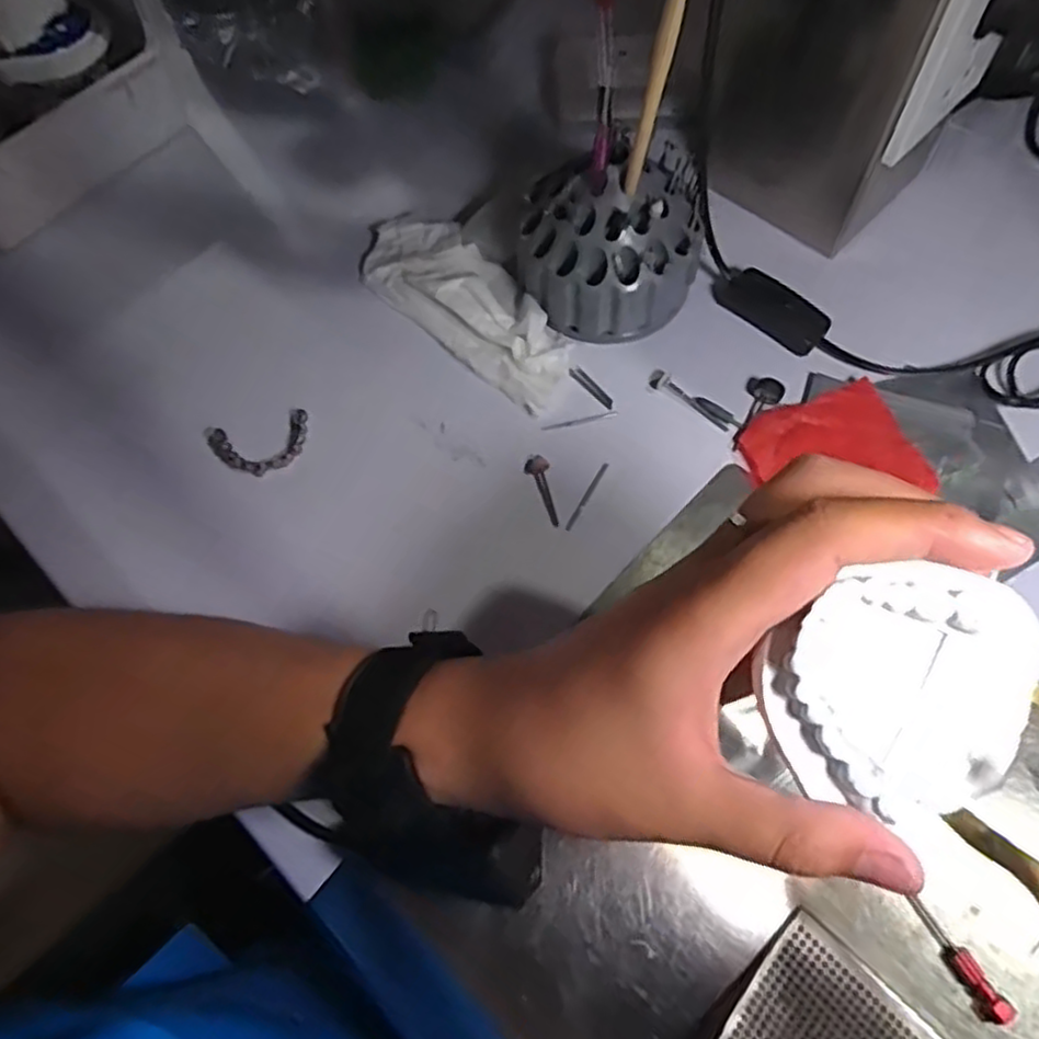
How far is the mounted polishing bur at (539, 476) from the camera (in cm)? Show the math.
Endpoints: (526, 460), (559, 525)
Actual size ~ 3.8 cm
Size in pixels = sqrt((559 - 526)**2 + (525 - 460)**2) = 73 px
Focal length ~ 750 px
Depth = focal length * actual size / size in pixels = 750 * 3.8 / 73 = 39.0 cm
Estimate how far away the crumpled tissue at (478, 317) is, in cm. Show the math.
Endpoints: (375, 225), (569, 380)
Actual size ~ 14.8 cm
Size in pixels = sqrt((569 - 375)**2 + (380 - 225)**2) = 248 px
Depth = focal length * actual size / size in pixels = 750 * 14.8 / 248 = 44.8 cm
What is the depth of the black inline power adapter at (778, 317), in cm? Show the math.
Endpoints: (718, 275), (820, 343)
Actual size ~ 7.1 cm
Size in pixels = sqrt((820 - 718)**2 + (343 - 275)**2) = 123 px
Depth = focal length * actual size / size in pixels = 750 * 7.1 / 123 = 43.3 cm
